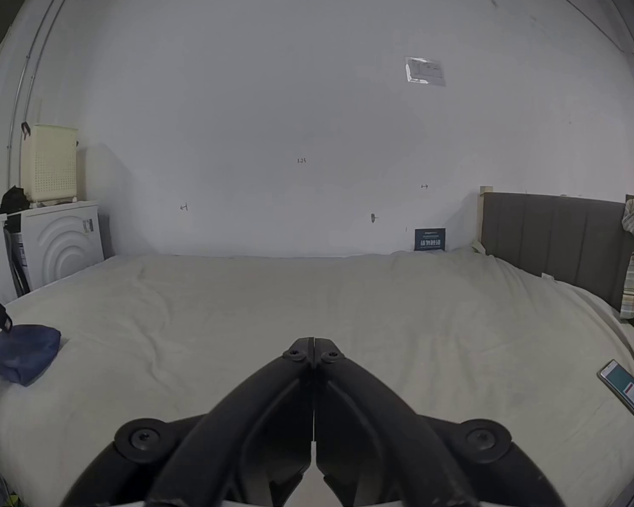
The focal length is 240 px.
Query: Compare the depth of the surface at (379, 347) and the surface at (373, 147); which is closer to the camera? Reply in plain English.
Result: For the surface at (379, 347) versus the surface at (373, 147), closer to the camera is the surface at (379, 347).
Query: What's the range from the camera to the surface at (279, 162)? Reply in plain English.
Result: The photo places the surface at (279, 162) at a depth of 108.6 centimeters.
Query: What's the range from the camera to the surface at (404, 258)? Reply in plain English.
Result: The camera sees the surface at (404, 258) at a depth of 102.5 centimeters.
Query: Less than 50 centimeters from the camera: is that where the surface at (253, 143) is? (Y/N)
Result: N.
